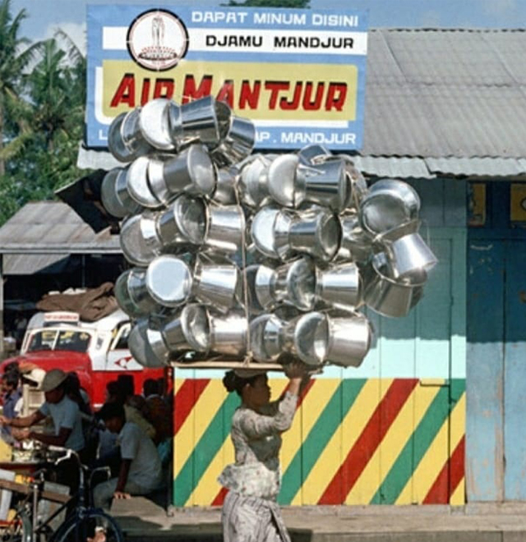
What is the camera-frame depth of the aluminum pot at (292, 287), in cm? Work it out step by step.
Edge pixels: (304, 256), (304, 311)
Real span across the line of sight ≈ 27.7 cm
Apparent span = 311 - 256 = 55 px
Focal length ≈ 1300 px
Depth = focal length · real span / apparent span = 1300 · 27.7 / 55 = 654.7 cm
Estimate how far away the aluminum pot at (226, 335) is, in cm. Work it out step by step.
Edge pixels: (233, 313), (233, 356)
Real span across the line of sight ≈ 21.6 cm
Apparent span = 356 - 313 = 43 px
Depth = focal length · real span / apparent span = 1300 · 21.6 / 43 = 653.0 cm
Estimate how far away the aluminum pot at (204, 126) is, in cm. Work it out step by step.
Edge pixels: (170, 121), (231, 121)
Real span across the line of sight ≈ 31.3 cm
Apparent span = 231 - 170 = 61 px
Depth = focal length · real span / apparent span = 1300 · 31.3 / 61 = 667.0 cm
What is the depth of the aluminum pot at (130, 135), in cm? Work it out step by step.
Edge pixels: (120, 113), (133, 159)
Real span across the line of sight ≈ 25.5 cm
Apparent span = √((133 - 120)² + (159 - 113)²) = 48 px
Depth = focal length · real span / apparent span = 1300 · 25.5 / 48 = 690.6 cm
